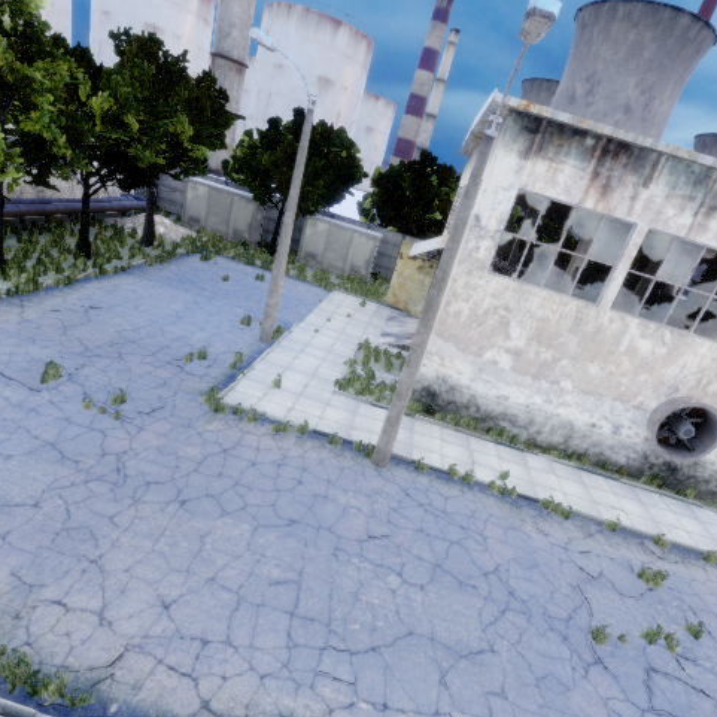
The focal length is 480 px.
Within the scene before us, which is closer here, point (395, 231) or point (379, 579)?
point (379, 579)

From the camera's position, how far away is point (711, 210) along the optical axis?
14.1 meters

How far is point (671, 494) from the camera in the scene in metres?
16.3

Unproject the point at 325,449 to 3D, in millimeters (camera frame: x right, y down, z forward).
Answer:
(-912, 2620, 13391)

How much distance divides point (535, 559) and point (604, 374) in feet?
24.9

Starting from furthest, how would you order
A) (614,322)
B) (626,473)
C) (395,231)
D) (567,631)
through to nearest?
(395,231)
(626,473)
(614,322)
(567,631)

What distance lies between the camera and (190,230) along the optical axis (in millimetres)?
36137

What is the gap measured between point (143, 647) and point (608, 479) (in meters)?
15.3

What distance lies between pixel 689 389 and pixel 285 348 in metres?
14.7

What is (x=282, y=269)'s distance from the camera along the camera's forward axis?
61.1 feet

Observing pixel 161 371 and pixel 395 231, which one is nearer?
pixel 161 371

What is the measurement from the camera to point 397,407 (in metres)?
12.5

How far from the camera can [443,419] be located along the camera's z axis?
56.0ft

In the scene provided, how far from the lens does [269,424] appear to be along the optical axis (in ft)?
45.5

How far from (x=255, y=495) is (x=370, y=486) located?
3064 millimetres

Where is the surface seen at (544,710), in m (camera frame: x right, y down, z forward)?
(3.16, 5.97, 7.62)

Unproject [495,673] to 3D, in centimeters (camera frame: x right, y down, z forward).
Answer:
(244, 560, 805)

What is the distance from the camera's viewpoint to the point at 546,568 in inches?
435

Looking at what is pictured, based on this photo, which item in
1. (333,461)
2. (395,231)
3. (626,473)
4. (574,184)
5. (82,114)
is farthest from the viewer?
(395,231)

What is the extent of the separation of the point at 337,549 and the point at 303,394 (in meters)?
7.07

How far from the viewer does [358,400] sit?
1687cm

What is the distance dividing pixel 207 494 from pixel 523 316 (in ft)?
36.8

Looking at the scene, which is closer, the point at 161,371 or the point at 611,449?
the point at 161,371
